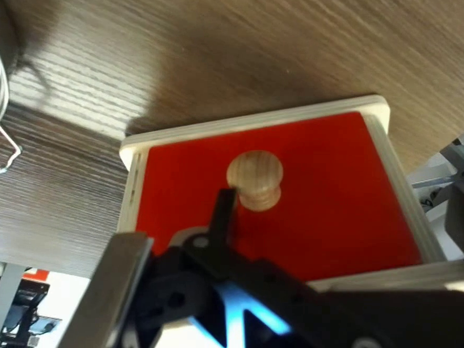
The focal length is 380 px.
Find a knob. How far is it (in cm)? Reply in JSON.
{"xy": [254, 176], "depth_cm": 16.1}
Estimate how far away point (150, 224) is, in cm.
17.2
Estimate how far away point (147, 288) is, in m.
0.104
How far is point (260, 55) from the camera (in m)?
0.191
